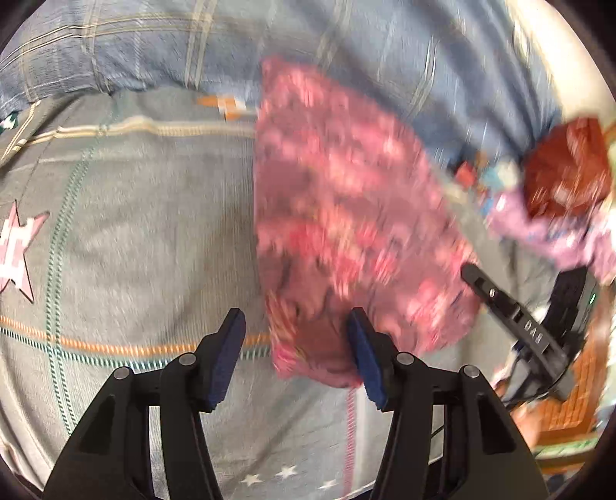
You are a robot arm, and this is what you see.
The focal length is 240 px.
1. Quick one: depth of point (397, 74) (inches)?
9.7 inches
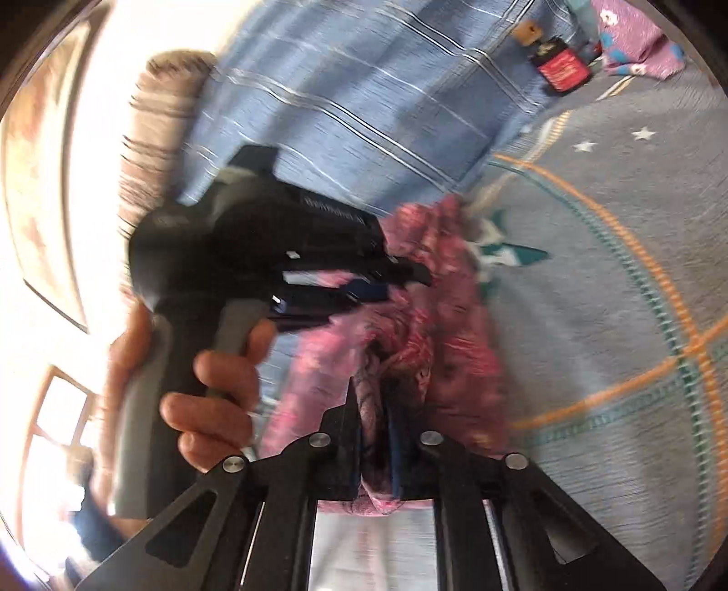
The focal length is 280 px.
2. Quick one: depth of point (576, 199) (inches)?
5.3 inches
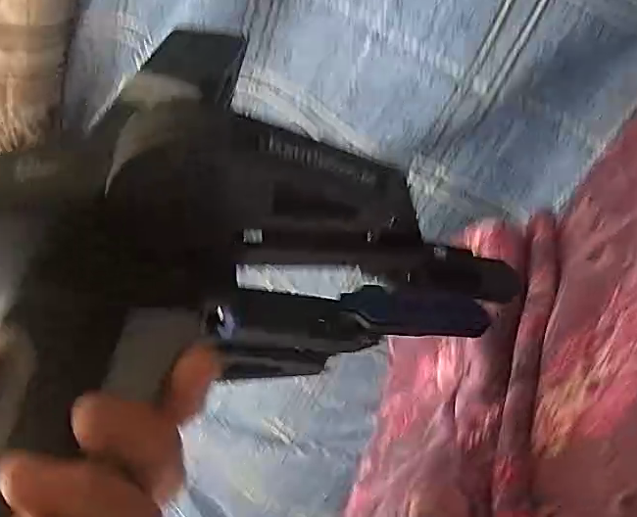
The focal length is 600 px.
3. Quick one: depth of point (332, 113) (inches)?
15.6 inches
